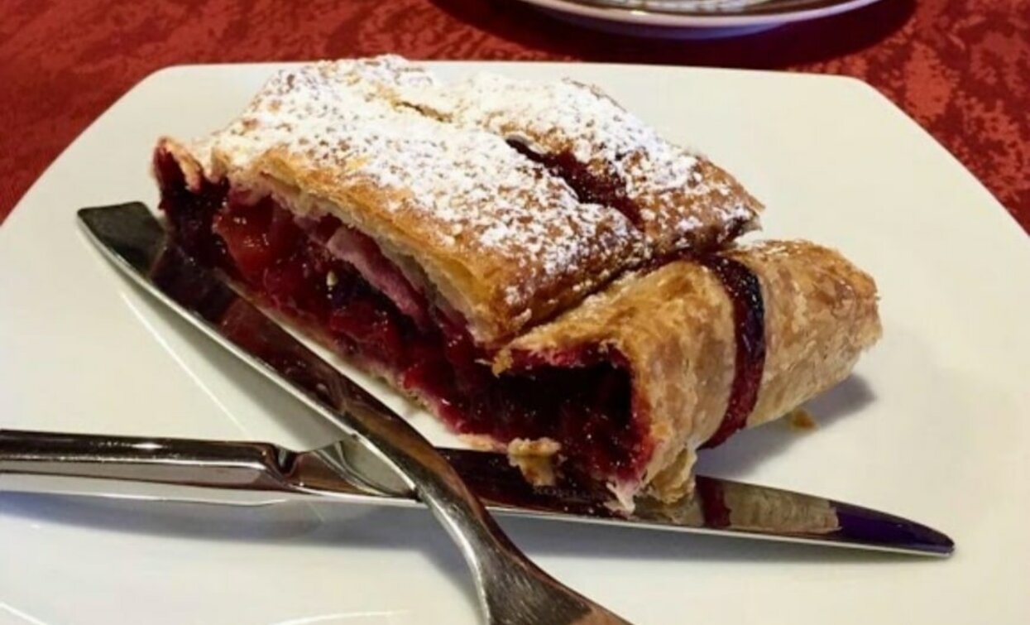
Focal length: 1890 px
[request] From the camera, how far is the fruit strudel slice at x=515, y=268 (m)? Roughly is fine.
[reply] 0.34 m
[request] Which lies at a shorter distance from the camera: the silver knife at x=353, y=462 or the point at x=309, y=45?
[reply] The silver knife at x=353, y=462
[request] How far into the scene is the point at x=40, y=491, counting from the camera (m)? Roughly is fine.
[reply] 0.32 m
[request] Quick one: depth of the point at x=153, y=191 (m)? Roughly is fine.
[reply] 0.40 m
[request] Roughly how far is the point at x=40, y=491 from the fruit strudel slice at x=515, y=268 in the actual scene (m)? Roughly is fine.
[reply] 0.09 m
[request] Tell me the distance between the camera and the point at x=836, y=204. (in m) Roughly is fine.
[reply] 0.40 m
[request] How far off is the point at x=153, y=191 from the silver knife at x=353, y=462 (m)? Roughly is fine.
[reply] 0.10 m
